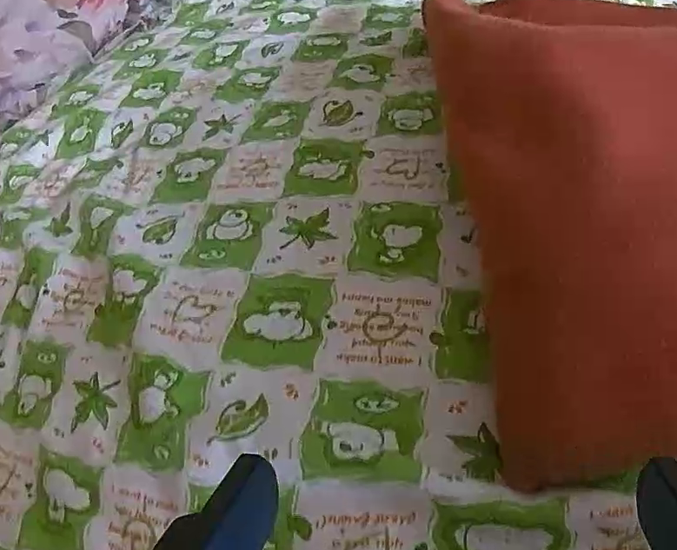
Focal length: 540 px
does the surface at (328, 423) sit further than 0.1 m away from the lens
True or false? True.
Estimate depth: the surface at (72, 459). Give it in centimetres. 18.9 cm.
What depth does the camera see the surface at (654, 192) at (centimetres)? 17.4 cm.
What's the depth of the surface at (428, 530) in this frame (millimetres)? 146 mm.
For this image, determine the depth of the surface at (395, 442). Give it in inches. 6.6 in.
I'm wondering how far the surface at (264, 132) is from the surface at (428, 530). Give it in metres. 0.241 m.
